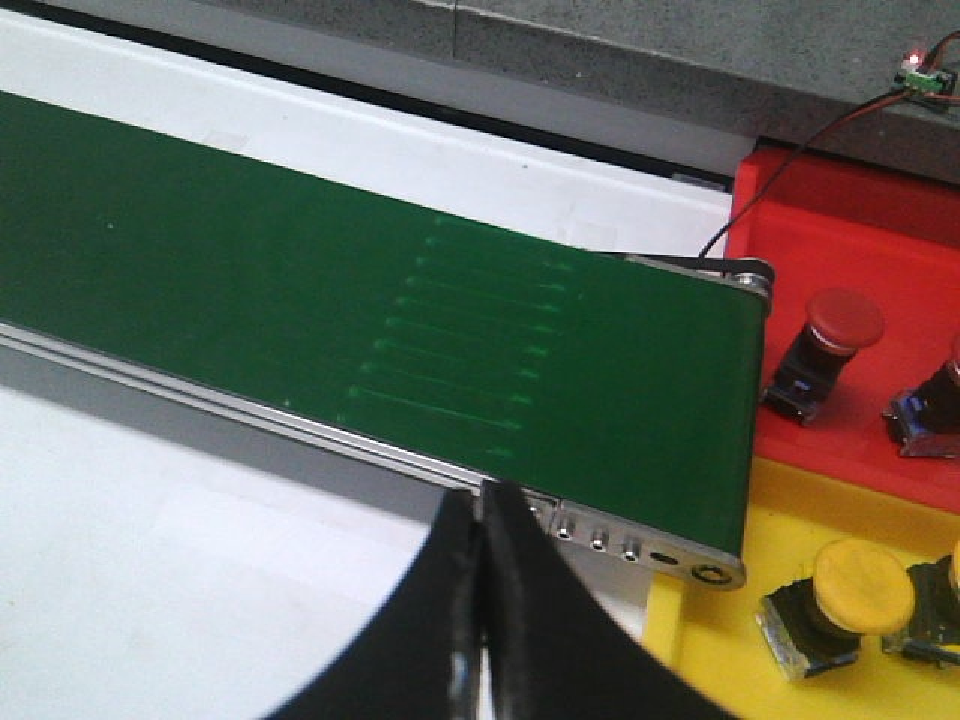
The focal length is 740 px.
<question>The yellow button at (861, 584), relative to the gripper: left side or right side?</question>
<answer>Right, as far as I can tell.</answer>
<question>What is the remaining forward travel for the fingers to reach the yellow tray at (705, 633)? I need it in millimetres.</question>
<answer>Still 186mm.</answer>
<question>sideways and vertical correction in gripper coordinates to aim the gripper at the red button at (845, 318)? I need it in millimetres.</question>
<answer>In the gripper frame, pointing the fingers straight at the red button at (845, 318) calls for a shift of 181mm to the right and 49mm down.</answer>
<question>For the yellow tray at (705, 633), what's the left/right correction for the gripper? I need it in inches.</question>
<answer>4.1in to the right to line up with the yellow tray at (705, 633).</answer>
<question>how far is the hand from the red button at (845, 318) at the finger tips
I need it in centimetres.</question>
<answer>31.9cm.</answer>
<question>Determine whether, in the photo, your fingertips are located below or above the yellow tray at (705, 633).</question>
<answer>The fingertips appear above the yellow tray at (705, 633) in the photo.</answer>
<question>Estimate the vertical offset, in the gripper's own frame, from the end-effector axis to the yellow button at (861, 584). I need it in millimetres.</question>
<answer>The TCP, moving up or down in the gripper's frame to center on the yellow button at (861, 584), needs to go 123mm down.</answer>
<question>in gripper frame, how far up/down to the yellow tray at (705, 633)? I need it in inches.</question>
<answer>The up/down move of the end effector in its own frame that lines it up with the yellow tray at (705, 633) is 7.2in down.</answer>
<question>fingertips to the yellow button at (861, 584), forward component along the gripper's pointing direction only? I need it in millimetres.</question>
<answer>The yellow button at (861, 584) is 147mm ahead.</answer>
